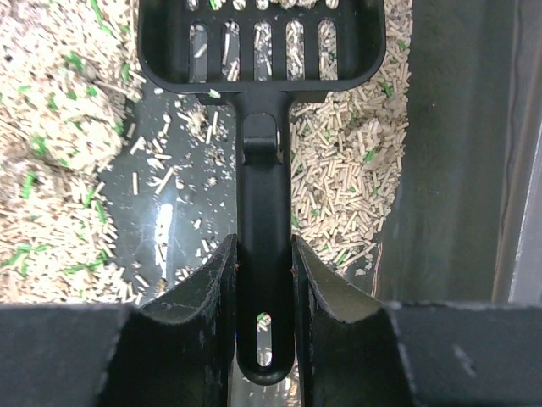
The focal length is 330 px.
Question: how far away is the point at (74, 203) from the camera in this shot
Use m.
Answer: 0.160 m

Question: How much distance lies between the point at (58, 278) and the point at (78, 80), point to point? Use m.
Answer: 0.097 m

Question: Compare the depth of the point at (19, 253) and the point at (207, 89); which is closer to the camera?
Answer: The point at (207, 89)

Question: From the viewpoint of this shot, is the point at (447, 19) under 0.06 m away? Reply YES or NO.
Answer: NO

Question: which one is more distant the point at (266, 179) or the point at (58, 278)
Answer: The point at (58, 278)

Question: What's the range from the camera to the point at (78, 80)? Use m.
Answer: 0.149 m

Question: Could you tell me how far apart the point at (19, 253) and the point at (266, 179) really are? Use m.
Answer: 0.130 m

